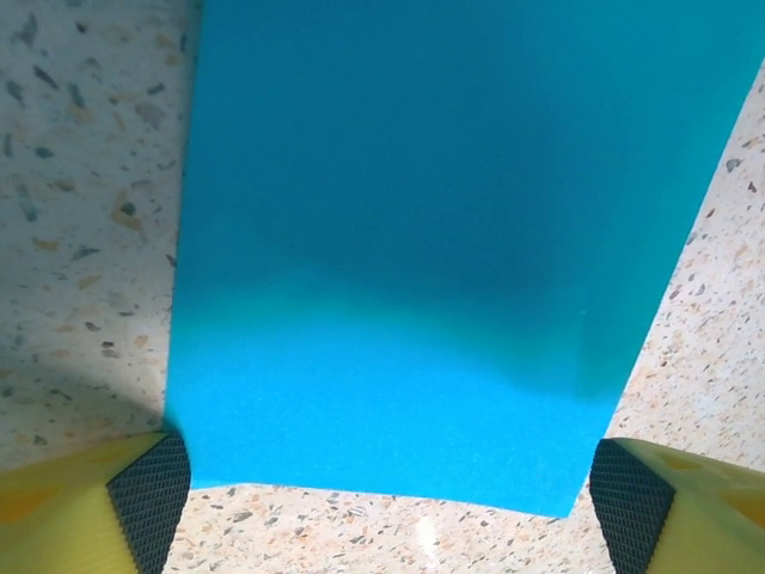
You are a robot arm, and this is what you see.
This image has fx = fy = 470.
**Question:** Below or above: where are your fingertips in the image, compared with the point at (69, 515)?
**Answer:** Above.

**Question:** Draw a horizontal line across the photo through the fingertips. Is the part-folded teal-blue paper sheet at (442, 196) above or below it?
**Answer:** Above.

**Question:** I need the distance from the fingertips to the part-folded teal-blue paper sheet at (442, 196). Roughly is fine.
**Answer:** 0.05 m.

